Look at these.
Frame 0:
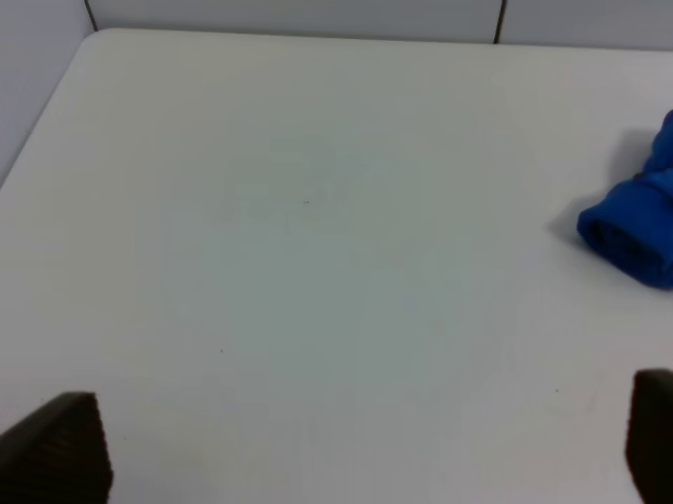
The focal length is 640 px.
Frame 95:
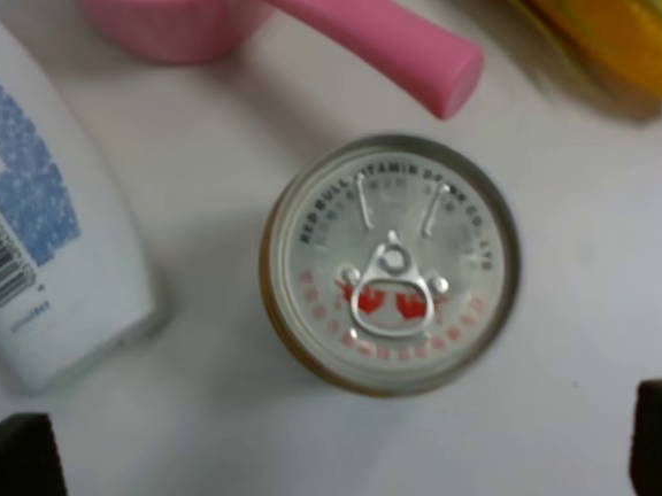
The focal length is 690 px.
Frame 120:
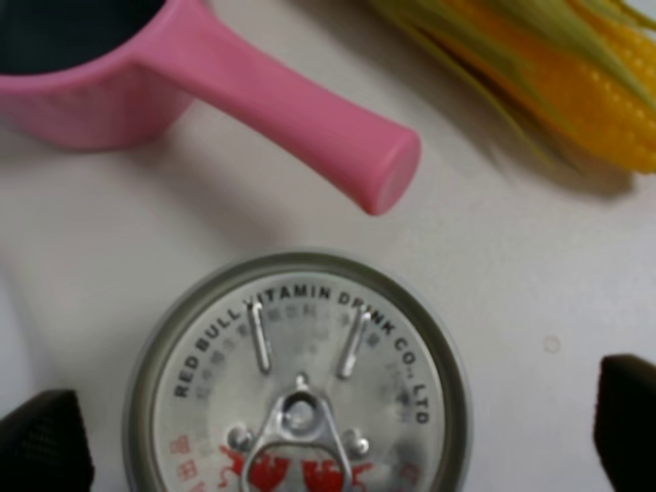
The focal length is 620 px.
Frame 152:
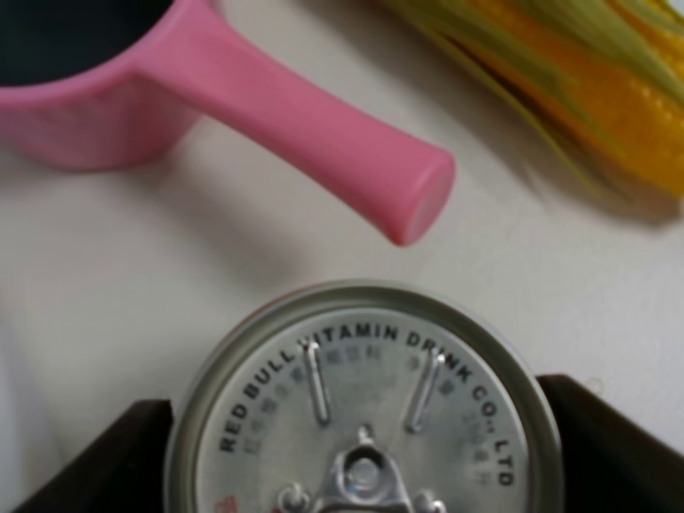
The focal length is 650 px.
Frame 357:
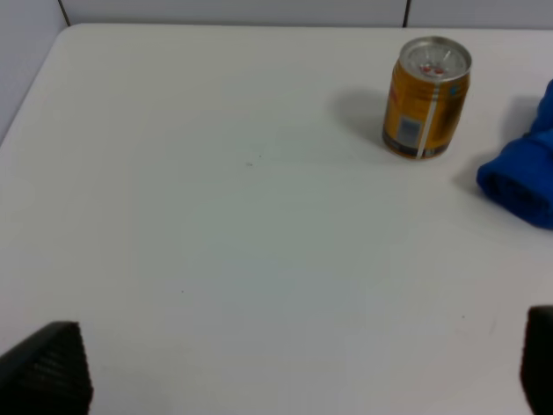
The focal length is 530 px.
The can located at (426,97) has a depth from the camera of 44.9cm.
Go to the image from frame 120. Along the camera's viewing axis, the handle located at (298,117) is 13.0cm out.
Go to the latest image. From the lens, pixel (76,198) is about 47.0cm away.
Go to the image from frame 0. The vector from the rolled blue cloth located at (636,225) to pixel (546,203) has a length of 9.0cm.
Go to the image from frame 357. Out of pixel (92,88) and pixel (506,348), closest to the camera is pixel (506,348).
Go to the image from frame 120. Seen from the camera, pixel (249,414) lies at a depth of 10.7cm.
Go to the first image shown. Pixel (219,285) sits 44.5cm from the camera.
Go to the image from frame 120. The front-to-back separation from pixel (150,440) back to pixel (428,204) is 9.4cm.
